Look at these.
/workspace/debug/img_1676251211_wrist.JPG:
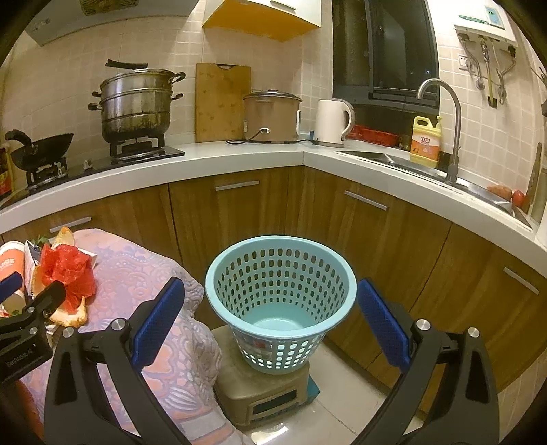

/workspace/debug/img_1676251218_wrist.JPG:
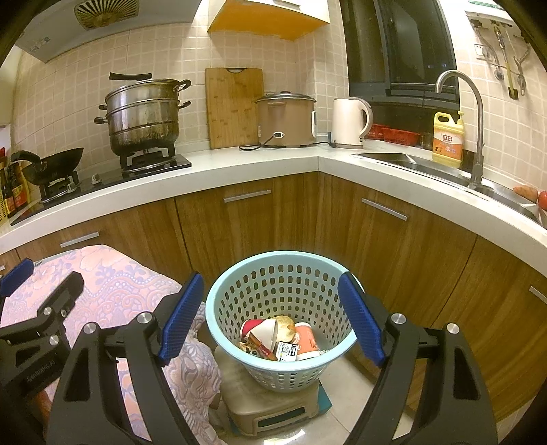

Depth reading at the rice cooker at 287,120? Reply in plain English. Approximately 77.7 cm.
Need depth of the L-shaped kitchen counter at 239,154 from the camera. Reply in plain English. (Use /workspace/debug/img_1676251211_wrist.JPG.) Looks like 56.5 cm.
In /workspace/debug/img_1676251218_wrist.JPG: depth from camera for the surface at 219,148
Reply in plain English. I'd estimate 98.7 cm.
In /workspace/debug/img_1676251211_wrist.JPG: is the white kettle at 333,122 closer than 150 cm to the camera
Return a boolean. true
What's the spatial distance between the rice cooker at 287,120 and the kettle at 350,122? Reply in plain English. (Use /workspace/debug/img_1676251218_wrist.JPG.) I get 28.4 cm.
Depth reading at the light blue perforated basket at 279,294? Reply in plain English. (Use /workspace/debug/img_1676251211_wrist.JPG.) It's 52.9 cm away.
